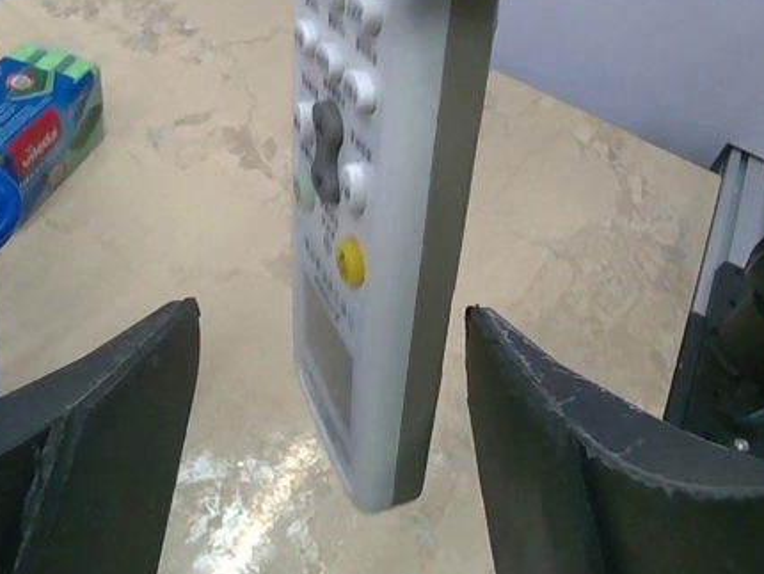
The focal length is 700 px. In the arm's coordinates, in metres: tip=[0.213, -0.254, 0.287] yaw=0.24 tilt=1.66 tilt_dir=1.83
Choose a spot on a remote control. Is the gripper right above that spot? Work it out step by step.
Remote control: pixel (389, 70)
Spot straight below the gripper: below the image
Offset right in the image: about -0.001 m
Offset up in the image: about -0.012 m, ignoring height (the point only appears above the landing spot because of the viewpoint)
Image right, in the arm's axes = (cos(yaw), sin(yaw)) = (cos(0.24), sin(0.24)) = (0.971, 0.238)
Image up, in the arm's axes = (-sin(yaw), cos(yaw)) = (-0.238, 0.971)
Move = offset right * image right + offset up * image up = -0.001 * (0.971, 0.238) + (-0.012) * (-0.238, 0.971) = (0.002, -0.012) m
New position = tip + move = (0.213, -0.254) + (0.002, -0.012) = (0.215, -0.266) m
Length of the move = sqrt(0.002^2 + (-0.012)^2) = 0.012 m
Lined up (within 0.02 m)? 0.012 < 0.02, so yes
